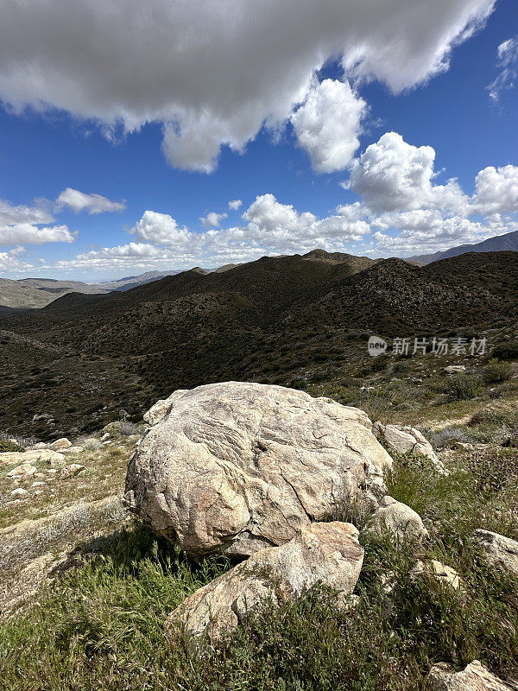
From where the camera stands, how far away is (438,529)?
3.84 m

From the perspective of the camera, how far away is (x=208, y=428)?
489 centimetres

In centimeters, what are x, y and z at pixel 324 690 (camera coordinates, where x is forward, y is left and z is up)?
(227, -56, -294)

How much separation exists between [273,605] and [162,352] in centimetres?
4527

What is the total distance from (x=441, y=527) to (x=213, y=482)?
3.41 m

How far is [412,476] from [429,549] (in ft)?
6.06

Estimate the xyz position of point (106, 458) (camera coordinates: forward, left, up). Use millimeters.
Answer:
(13109, 7502, -5547)

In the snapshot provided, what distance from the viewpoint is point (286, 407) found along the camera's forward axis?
559 cm

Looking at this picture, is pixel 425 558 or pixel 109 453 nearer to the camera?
pixel 425 558

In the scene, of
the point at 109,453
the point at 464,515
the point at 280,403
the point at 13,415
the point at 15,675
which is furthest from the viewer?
the point at 13,415

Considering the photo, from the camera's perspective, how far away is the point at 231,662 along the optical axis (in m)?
2.45

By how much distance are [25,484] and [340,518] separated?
1180 centimetres

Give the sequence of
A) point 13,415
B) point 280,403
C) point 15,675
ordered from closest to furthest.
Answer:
point 15,675 < point 280,403 < point 13,415

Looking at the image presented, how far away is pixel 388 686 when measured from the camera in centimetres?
222

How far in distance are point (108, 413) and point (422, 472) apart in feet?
89.0

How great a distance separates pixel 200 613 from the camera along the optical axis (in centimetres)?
300

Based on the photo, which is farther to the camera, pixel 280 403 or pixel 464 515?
pixel 280 403

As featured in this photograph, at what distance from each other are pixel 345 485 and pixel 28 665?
4.22m

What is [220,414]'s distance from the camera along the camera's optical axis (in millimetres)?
5227

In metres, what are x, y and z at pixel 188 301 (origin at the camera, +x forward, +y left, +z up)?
(64.50, 17.04, 10.56)

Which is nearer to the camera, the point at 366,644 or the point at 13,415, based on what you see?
the point at 366,644

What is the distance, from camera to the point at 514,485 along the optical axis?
510 centimetres

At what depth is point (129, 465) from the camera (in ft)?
15.3
